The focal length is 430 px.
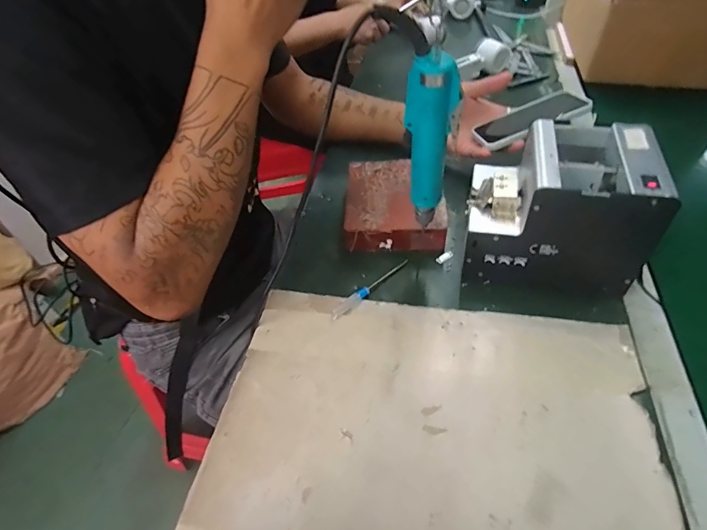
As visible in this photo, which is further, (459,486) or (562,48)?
(562,48)

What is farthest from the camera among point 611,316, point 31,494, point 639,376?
point 31,494

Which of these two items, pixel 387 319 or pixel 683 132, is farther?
pixel 683 132

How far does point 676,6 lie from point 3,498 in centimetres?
169.5

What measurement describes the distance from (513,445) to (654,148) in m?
0.322

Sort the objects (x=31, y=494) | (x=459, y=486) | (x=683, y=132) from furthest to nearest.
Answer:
1. (x=31, y=494)
2. (x=683, y=132)
3. (x=459, y=486)

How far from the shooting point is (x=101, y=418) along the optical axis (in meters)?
1.188

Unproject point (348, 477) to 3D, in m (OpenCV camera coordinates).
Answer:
(-0.004, 0.185, 0.371)

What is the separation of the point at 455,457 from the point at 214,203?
317mm

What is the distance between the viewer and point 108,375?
126.1 centimetres

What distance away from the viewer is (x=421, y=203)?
0.457 metres

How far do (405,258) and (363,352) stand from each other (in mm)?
139

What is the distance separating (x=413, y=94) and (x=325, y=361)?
27.7 centimetres

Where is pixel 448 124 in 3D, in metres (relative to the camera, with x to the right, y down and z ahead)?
(0.086, -0.127, 0.383)

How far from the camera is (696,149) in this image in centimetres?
81.5

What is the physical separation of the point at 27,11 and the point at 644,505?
2.120ft

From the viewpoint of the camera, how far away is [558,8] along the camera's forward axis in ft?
3.169

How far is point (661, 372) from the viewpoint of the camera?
411mm

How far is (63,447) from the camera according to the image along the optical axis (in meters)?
1.144

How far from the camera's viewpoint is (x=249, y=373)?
44.7 centimetres

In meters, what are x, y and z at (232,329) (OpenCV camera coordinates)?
(-0.176, 0.095, 0.632)

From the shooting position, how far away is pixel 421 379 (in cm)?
42.9

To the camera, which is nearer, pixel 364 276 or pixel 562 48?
pixel 364 276
